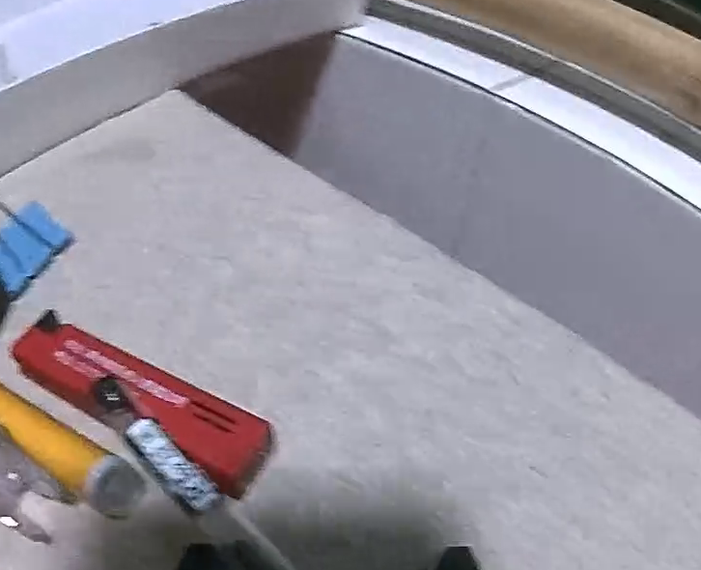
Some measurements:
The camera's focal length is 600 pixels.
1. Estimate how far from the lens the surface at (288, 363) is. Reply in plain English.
Along the camera's viewing axis, the surface at (288, 363) is 6.3 inches out.
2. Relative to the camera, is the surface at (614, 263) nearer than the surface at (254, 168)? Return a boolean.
False
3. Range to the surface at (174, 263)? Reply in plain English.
The z-distance from the camera to the surface at (174, 263) is 7.3 inches.
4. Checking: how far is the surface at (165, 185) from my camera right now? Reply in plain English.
The surface at (165, 185) sits 8.6 inches from the camera.
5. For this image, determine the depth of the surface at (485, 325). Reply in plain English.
In this image, the depth of the surface at (485, 325) is roughly 6.8 inches.
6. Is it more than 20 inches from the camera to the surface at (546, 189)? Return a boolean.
False
